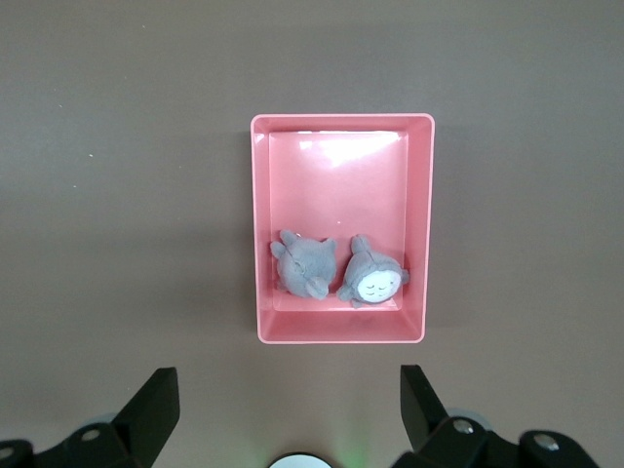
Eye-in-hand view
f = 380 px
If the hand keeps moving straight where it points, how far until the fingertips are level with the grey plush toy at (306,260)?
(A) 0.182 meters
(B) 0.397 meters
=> B
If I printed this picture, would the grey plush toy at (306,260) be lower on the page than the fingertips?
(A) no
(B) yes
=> A
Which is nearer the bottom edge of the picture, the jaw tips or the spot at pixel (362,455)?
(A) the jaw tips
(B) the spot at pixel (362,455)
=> B
